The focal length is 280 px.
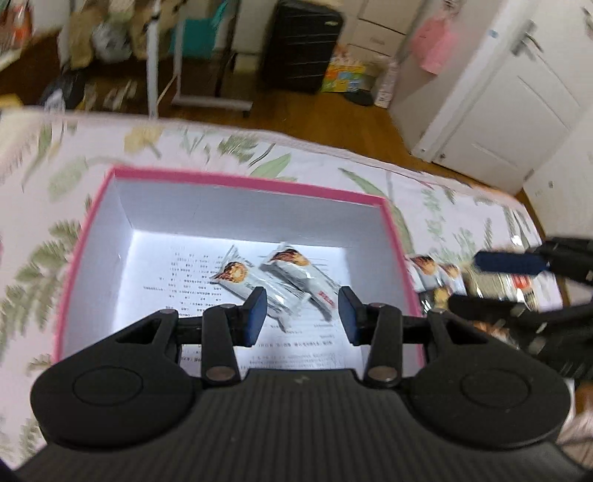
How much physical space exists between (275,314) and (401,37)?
182.1cm

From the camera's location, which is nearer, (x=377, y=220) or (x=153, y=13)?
(x=377, y=220)

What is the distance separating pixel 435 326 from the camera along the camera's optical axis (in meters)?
0.085

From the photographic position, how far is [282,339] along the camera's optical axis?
28.4 centimetres

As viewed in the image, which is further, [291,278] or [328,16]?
[328,16]

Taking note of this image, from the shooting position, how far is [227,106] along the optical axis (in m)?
1.171

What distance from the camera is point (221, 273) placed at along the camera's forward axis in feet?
0.984

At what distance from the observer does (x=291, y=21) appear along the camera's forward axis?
42.50 inches

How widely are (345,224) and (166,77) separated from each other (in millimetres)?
1166

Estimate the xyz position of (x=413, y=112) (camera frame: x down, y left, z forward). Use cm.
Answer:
(-66.9, -65.0, 138.4)

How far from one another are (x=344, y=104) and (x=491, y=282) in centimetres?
146.5

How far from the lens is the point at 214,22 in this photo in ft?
3.319

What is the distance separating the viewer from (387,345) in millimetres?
76

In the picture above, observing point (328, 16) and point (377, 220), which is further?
point (328, 16)

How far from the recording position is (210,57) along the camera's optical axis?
3.894 feet

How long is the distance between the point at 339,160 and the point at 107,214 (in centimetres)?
38.5

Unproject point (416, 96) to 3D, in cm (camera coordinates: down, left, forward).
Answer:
(-76.2, -66.7, 135.2)

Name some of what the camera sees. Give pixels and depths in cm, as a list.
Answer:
- pink-rimmed box [237, 182]: 25.6 cm
